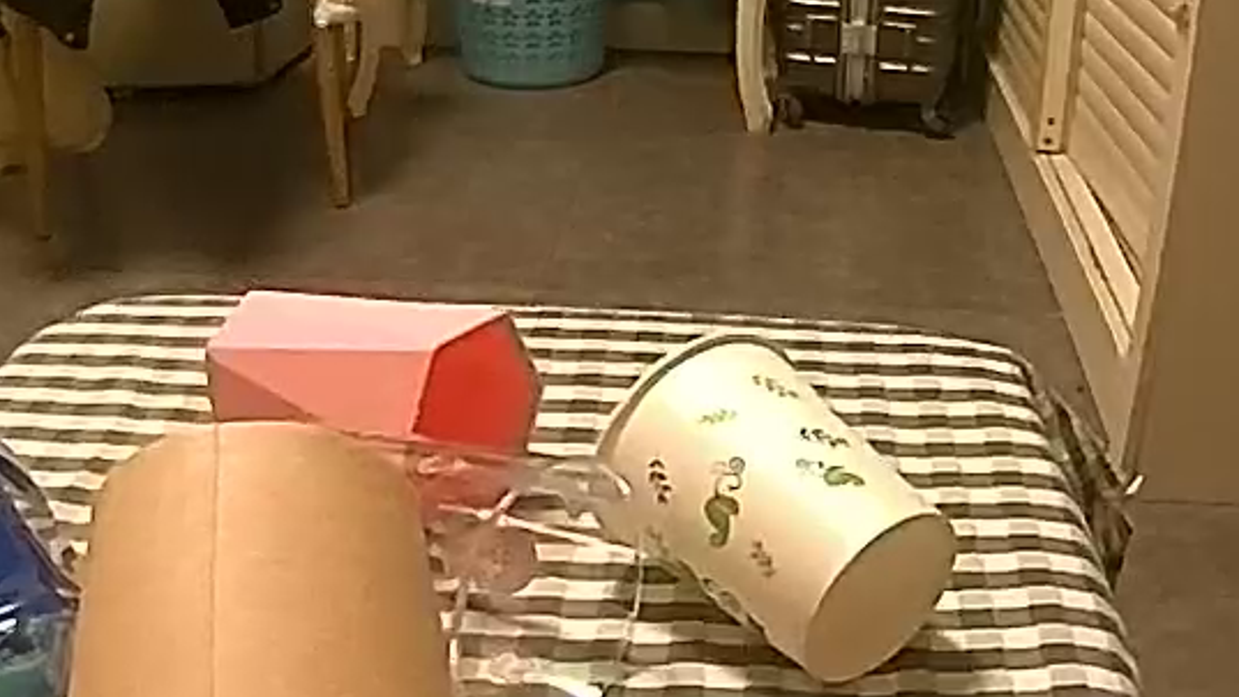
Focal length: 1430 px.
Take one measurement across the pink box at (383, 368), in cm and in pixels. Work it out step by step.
True span ~ 10.8 cm
Endpoints: (211, 344), (538, 391)
Span in pixels = sqrt((538 - 211)**2 + (391 - 344)**2) = 330 px
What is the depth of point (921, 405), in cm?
50.7
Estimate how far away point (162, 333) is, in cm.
54.5
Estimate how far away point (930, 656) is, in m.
0.378
